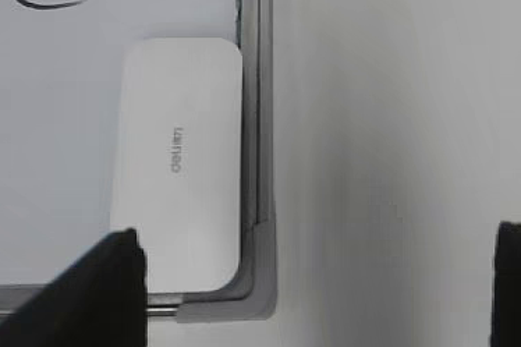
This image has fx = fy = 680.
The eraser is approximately 6.3 centimetres in width.
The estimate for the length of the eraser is 13.5 centimetres.
